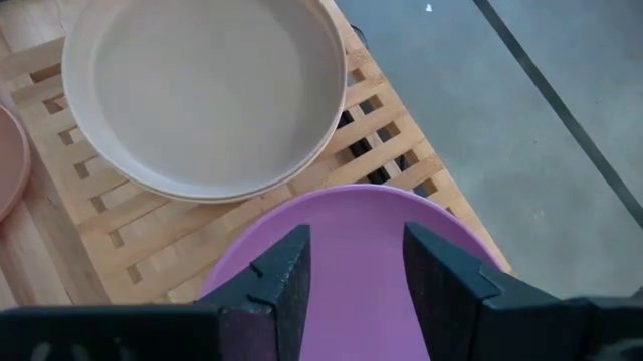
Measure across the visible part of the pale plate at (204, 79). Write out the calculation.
Physical span ≈ 17.6 cm
Edges: (68, 101), (343, 101)
Span in pixels = 343 - 68 = 275 px
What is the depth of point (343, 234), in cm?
20.0
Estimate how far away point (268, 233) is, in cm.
18.2
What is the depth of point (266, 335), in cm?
5.2
